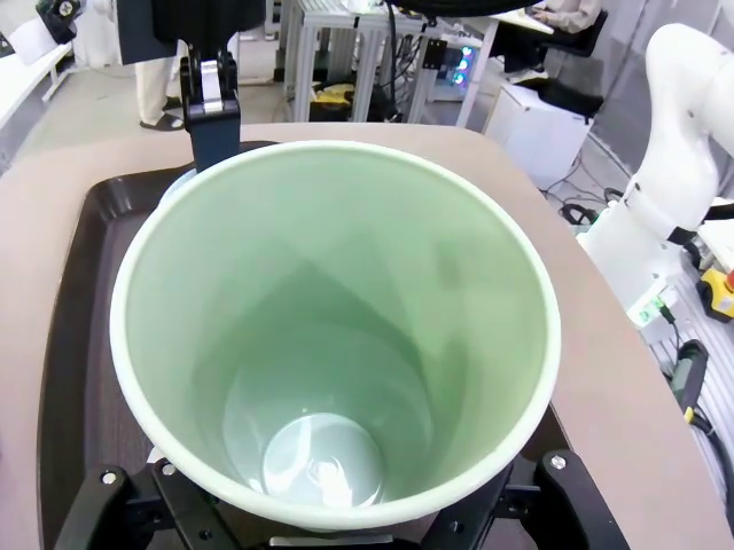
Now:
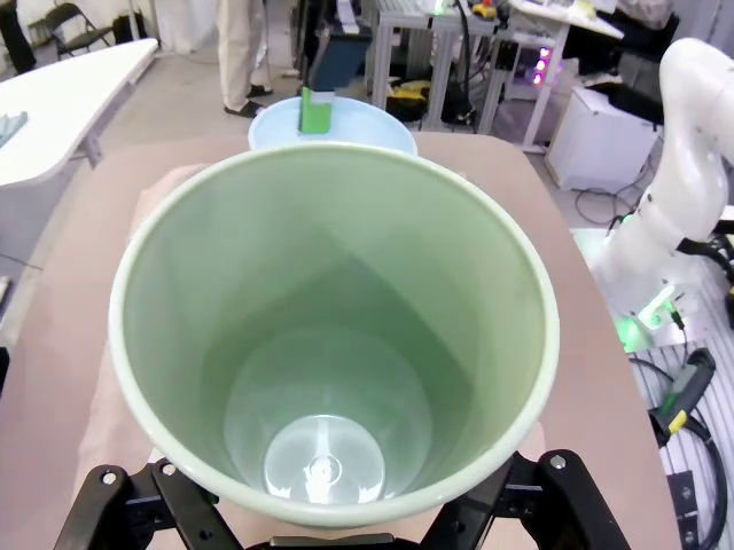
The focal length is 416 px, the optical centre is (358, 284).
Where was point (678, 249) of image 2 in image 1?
[669, 239]
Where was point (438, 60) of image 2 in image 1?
[364, 60]
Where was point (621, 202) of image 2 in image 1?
[552, 197]
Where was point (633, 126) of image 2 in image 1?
[565, 120]
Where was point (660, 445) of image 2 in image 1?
hidden
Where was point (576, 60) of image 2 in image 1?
[501, 57]
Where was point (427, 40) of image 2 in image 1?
[348, 43]
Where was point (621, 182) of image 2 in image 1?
[553, 178]
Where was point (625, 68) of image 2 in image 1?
[548, 64]
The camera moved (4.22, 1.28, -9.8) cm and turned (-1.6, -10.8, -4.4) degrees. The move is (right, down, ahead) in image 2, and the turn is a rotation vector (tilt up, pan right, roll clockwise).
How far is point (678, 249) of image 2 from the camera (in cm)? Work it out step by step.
In image 1: (669, 239)
Lens distortion: too large to triangulate
Depth ≈ 42.7 cm
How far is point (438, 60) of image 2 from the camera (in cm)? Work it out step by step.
In image 1: (364, 60)
Lens distortion: too large to triangulate
Depth ≈ 164.0 cm
